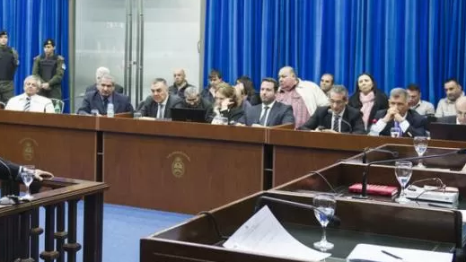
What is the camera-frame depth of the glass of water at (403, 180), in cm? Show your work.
Edges: (403, 160), (403, 203)
Real size across the view ~ 19.6 cm
Size in pixels = 203 - 160 = 43 px
Focal length ~ 740 px
Distance = focal length * real size / size in pixels = 740 * 19.6 / 43 = 337.3 cm
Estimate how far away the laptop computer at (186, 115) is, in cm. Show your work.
Edges: (170, 113), (206, 116)
Real size across the view ~ 31.1 cm
Size in pixels = sqrt((206 - 170)**2 + (116 - 113)**2) = 36 px
Distance = focal length * real size / size in pixels = 740 * 31.1 / 36 = 639.3 cm
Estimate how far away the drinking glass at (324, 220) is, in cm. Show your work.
Edges: (324, 193), (324, 252)
Real size across the view ~ 20.6 cm
Size in pixels = 252 - 193 = 59 px
Distance = focal length * real size / size in pixels = 740 * 20.6 / 59 = 258.4 cm
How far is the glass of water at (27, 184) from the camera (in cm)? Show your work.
Edges: (24, 166), (28, 198)
Real size across the view ~ 17.0 cm
Size in pixels = sqrt((28 - 24)**2 + (198 - 166)**2) = 32 px
Distance = focal length * real size / size in pixels = 740 * 17.0 / 32 = 393.1 cm
